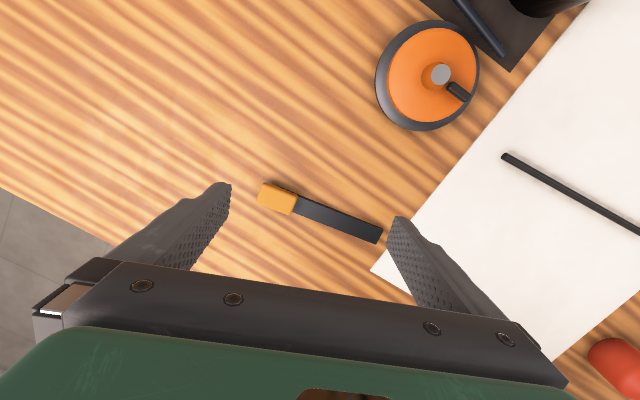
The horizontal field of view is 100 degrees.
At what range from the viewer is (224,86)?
0.34 meters

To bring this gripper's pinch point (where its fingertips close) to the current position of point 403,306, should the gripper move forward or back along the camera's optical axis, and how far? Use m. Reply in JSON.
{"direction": "back", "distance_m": 0.109}

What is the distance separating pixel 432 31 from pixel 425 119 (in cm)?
8.9

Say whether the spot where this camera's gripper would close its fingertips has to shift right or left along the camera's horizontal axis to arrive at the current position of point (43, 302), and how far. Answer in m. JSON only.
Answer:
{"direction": "left", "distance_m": 0.061}

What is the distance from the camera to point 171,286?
64 mm

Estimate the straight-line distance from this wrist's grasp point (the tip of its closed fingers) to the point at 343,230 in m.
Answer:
0.21

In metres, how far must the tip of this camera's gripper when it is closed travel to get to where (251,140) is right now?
0.21

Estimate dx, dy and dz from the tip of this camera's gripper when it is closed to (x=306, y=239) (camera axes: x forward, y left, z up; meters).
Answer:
(0.213, 0.015, -0.047)

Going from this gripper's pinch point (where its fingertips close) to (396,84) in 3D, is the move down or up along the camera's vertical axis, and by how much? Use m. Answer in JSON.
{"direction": "up", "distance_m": 0.140}

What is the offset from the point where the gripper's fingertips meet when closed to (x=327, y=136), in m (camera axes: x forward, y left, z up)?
(0.166, -0.015, 0.093)

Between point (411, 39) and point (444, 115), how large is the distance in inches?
3.54

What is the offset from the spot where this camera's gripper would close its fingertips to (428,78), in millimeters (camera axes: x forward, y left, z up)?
(100, -119, 139)

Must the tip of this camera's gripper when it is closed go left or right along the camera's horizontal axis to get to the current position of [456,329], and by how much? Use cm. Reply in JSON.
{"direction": "right", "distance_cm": 4.1}

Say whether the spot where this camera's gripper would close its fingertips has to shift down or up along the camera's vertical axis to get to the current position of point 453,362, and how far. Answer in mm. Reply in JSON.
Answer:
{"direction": "down", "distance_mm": 25}

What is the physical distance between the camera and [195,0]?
307 millimetres

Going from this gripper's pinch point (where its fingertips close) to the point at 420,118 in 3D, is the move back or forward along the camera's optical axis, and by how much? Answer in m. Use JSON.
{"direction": "forward", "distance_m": 0.130}

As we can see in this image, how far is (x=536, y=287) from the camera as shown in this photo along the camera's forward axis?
413mm

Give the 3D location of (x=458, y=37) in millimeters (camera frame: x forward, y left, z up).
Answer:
(288, -147, 172)

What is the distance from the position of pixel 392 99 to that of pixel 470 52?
3.60 inches

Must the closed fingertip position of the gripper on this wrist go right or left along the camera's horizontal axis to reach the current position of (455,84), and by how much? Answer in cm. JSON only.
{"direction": "right", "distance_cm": 14.9}
